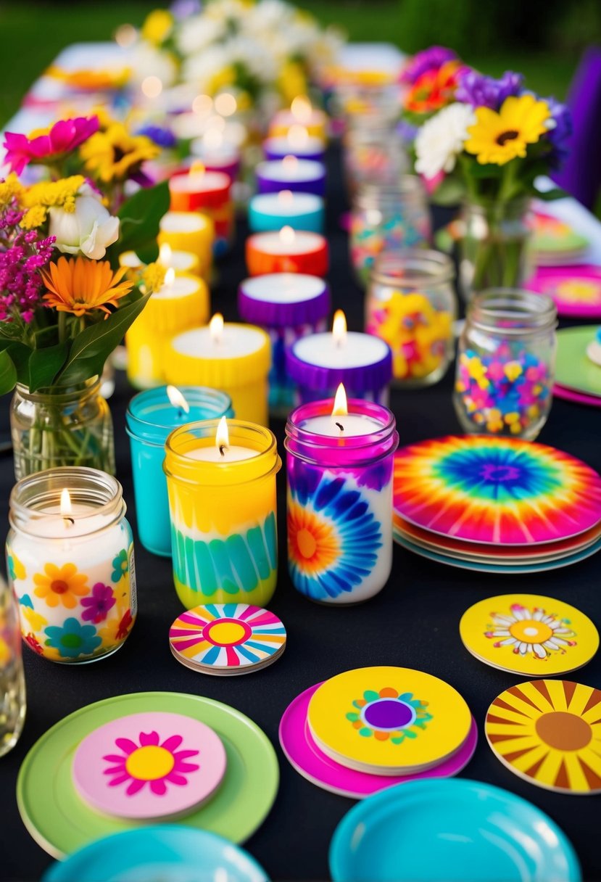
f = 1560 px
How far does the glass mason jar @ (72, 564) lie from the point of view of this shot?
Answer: Approximately 100.8 cm.
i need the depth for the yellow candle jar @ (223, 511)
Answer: It's roughly 105.8 cm from the lens.
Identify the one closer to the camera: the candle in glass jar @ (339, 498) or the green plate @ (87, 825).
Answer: Going with the green plate.
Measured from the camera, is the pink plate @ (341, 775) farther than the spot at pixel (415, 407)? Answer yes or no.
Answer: no
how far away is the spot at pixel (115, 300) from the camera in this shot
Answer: 112.9 cm or so.
